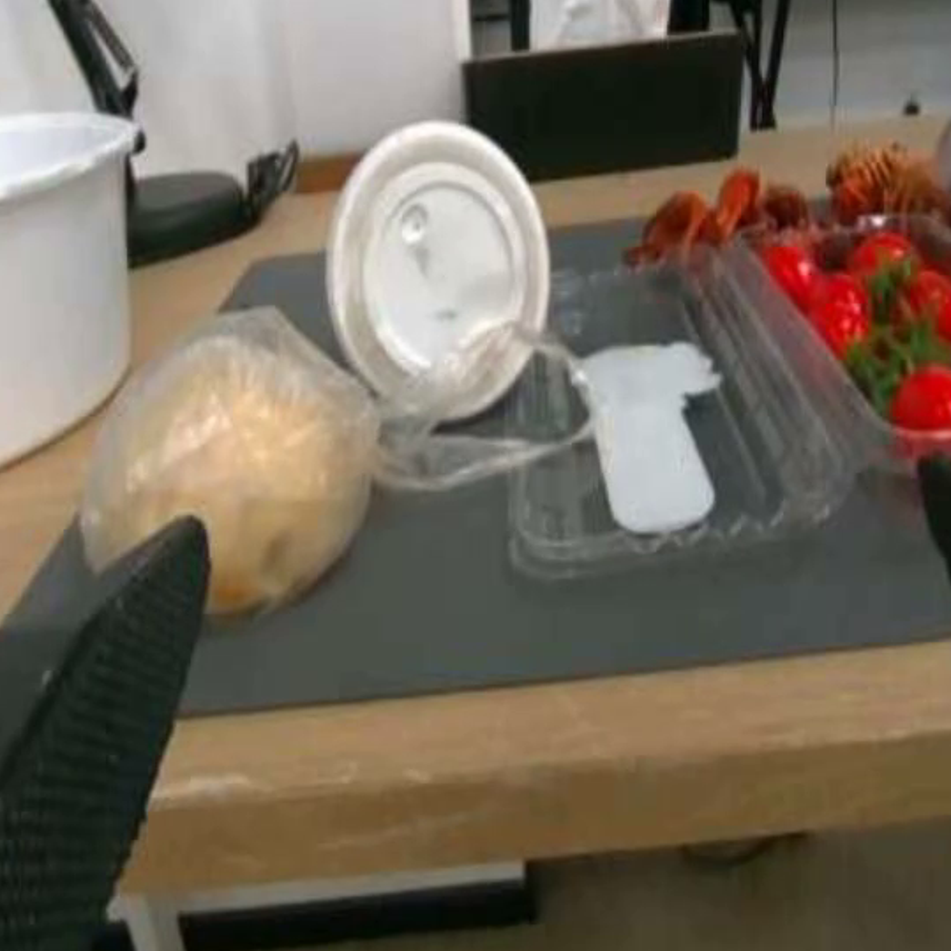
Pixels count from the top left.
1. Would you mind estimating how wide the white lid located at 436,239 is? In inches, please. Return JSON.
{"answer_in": 3.4}
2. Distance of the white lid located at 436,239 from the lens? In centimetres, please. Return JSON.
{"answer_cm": 33.8}
